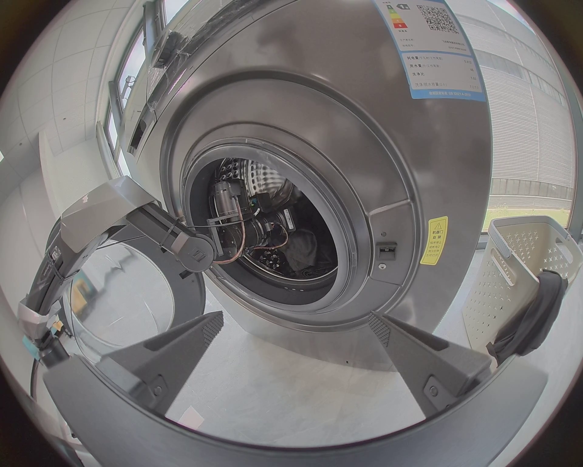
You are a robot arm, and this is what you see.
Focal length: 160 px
Query: Let me know the depth of the spot at pixel (x=290, y=141). [cm] Digits only.
Result: 13.7
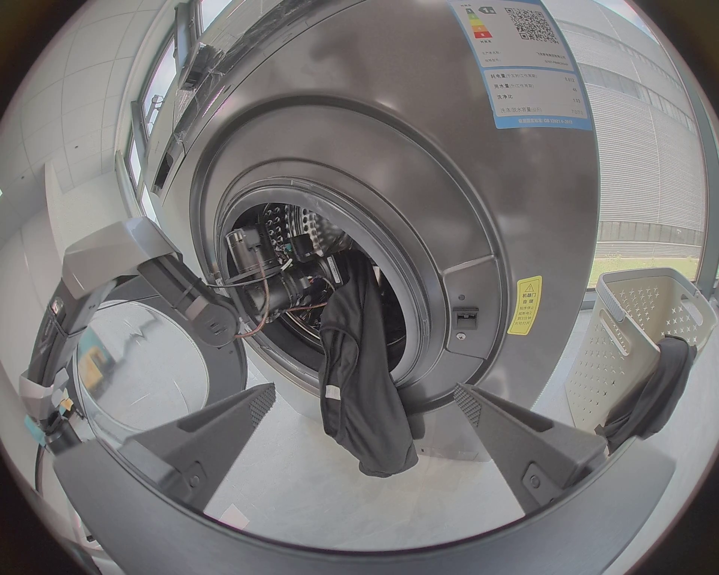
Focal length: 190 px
Query: Let me know the depth of the spot at pixel (x=421, y=323). [cm] Digits only.
Result: 17.1
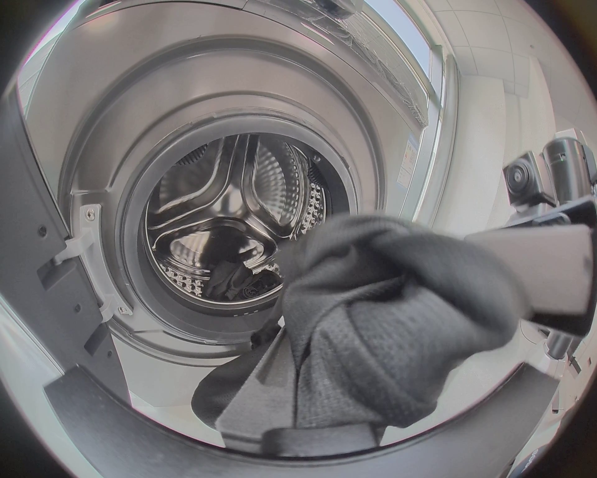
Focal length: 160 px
Query: Let me know the depth of the spot at pixel (x=266, y=256). [cm] Digits only.
Result: 56.9
